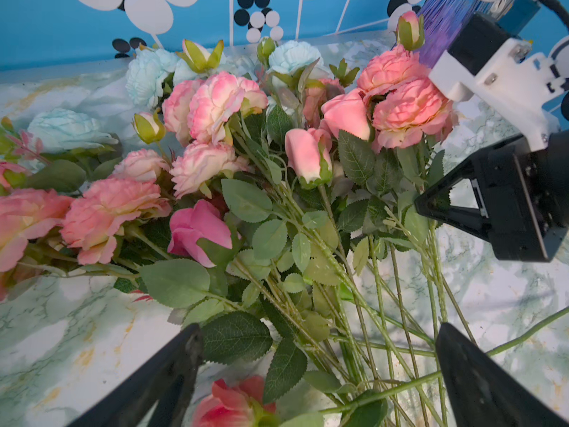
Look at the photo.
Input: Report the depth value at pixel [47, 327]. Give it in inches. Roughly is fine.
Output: Roughly 11 inches
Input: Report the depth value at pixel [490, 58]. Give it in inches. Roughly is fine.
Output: Roughly 5 inches
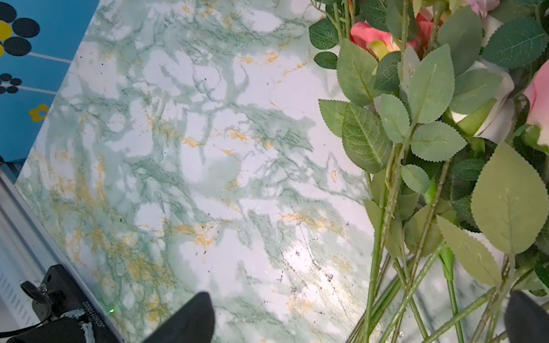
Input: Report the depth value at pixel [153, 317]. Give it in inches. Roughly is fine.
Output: Roughly 17 inches
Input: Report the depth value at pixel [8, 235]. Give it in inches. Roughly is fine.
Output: Roughly 22 inches
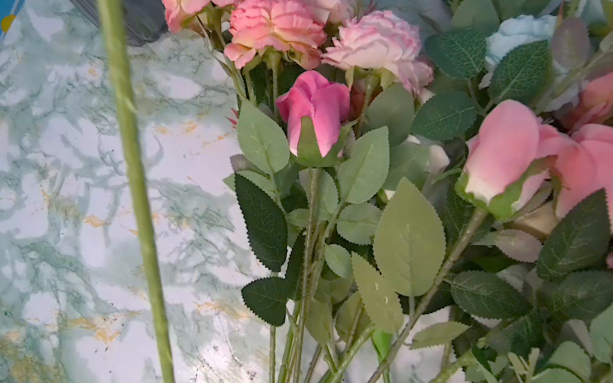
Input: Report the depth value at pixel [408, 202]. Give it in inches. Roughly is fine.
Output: Roughly 10 inches
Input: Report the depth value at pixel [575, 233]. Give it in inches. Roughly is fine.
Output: Roughly 9 inches
